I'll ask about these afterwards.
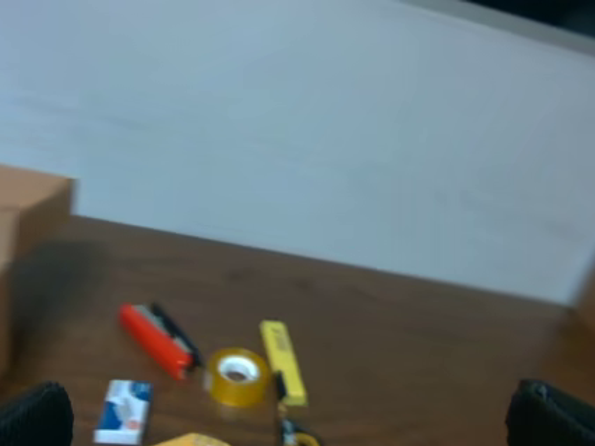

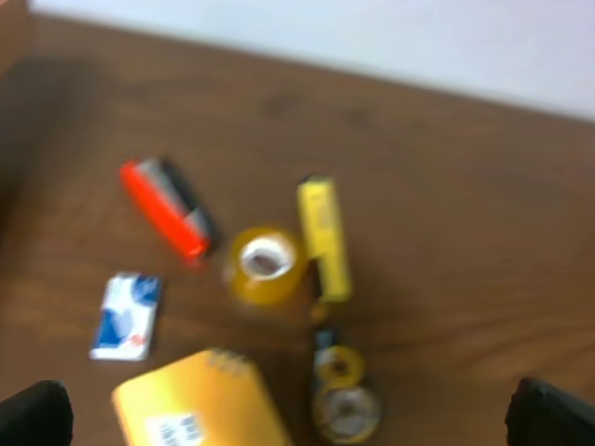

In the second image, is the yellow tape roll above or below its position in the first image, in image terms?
above
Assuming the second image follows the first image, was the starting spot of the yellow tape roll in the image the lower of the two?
yes
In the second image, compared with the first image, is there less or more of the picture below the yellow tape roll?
more
